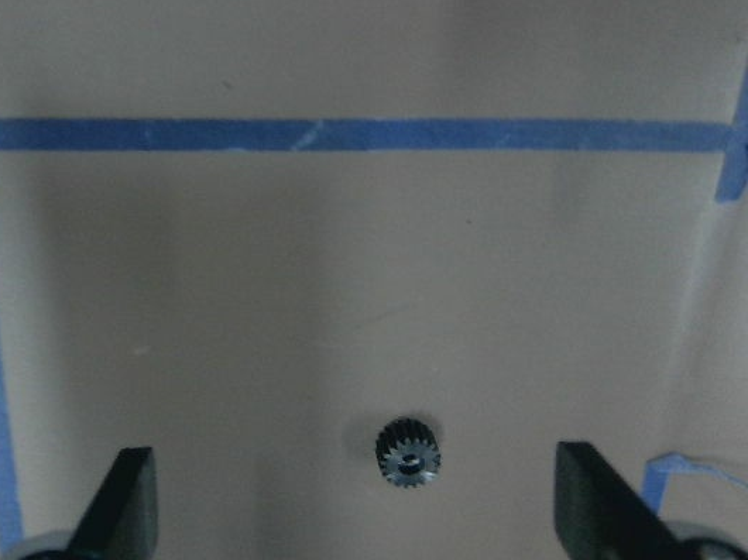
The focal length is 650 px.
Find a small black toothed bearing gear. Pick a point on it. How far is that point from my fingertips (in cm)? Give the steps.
Where the fingertips would meet: at (350, 458), depth ~ 16.0 cm
Small black toothed bearing gear: at (407, 453), depth ~ 22.6 cm
Ahead = object depth - fingertip depth = 22.6 - 16.0 = 6.6 cm
Right of the fingertips ~ 2.4 cm
Down from the fingertips ~ 2.2 cm
Total distance = sqrt(ahead**2 + right**2 + down**2) = sqrt(6.6**2 + 2.4**2 + 2.2**2) = 7.4 cm
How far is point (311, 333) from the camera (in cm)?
22.0
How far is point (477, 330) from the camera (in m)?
0.22
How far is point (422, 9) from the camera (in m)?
0.19
